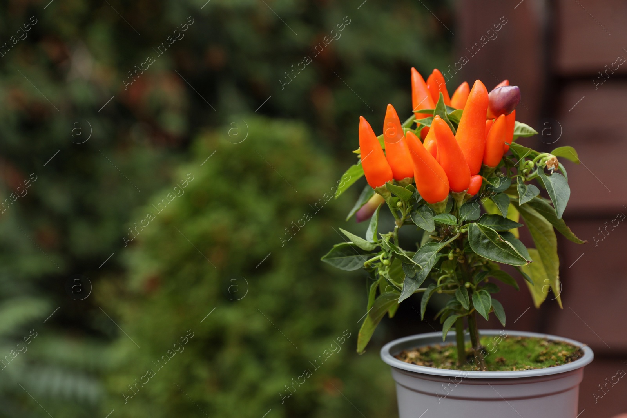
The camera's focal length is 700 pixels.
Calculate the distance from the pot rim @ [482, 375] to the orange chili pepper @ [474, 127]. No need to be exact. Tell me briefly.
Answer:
About 13 centimetres.
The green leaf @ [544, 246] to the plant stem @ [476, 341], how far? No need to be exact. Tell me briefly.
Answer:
About 7 centimetres.
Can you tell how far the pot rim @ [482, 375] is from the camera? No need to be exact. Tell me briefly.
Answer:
Around 36 centimetres.
